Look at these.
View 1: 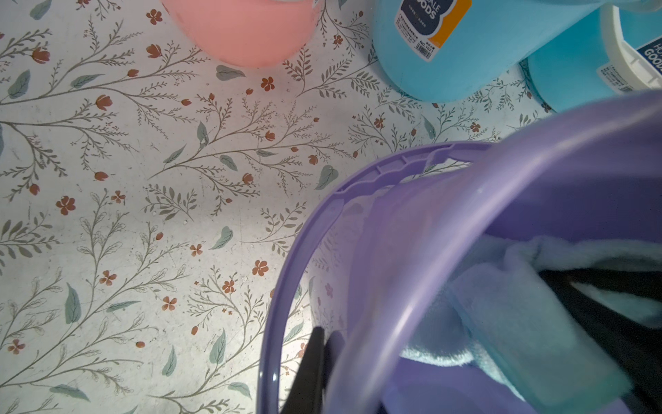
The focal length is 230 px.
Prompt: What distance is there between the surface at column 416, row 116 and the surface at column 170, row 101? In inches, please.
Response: Approximately 11.5 inches

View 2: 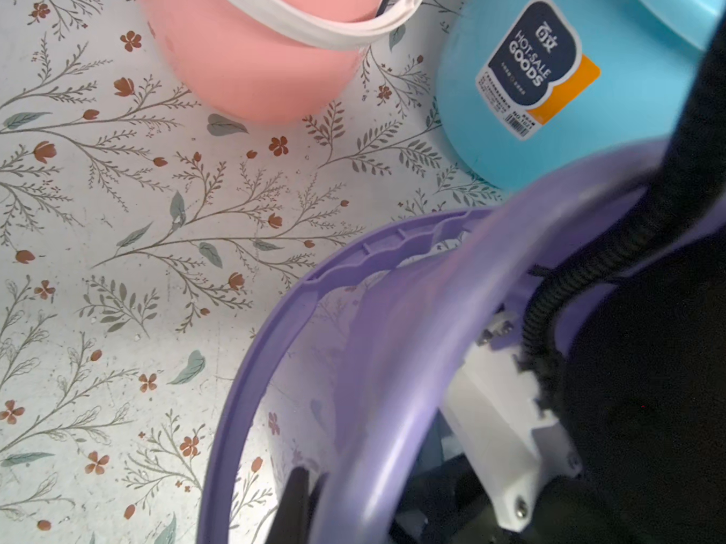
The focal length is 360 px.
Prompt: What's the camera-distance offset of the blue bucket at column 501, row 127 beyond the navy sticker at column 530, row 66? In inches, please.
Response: Approximately 1.5 inches

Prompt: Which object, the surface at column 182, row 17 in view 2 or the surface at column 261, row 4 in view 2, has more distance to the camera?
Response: The surface at column 182, row 17 in view 2

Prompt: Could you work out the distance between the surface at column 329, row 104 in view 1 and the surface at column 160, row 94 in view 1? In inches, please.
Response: Approximately 7.4 inches

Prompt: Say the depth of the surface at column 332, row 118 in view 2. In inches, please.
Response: Approximately 12.1 inches

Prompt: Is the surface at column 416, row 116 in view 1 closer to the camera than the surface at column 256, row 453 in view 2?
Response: No

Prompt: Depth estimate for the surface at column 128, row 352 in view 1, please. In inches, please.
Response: Approximately 8.8 inches

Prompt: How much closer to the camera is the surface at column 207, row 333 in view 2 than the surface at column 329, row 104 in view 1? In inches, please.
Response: 1.6 inches

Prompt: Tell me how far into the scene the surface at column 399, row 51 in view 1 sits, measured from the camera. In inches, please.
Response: Approximately 9.6 inches

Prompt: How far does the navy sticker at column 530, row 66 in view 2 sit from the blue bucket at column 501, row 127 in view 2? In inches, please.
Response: Approximately 1.7 inches

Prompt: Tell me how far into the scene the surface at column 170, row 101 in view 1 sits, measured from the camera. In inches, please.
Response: Approximately 10.1 inches

